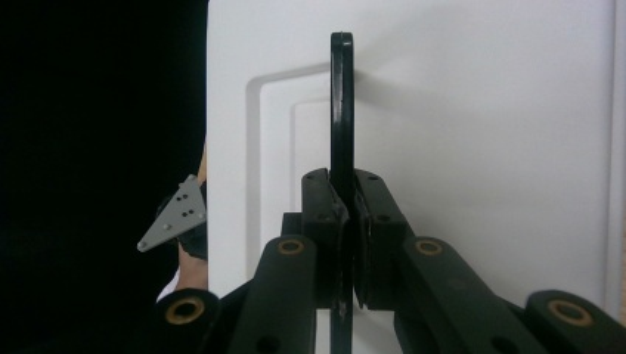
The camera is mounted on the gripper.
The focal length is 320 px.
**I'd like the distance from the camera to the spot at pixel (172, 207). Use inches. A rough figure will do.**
Roughly 13 in.

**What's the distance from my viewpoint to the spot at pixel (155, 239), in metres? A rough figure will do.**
Somewhere near 0.32 m.

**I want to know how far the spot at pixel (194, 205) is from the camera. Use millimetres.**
About 334 mm.

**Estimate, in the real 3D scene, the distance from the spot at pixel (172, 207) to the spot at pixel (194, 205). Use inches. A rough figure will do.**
approx 1 in

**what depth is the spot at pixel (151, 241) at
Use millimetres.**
Its depth is about 315 mm.

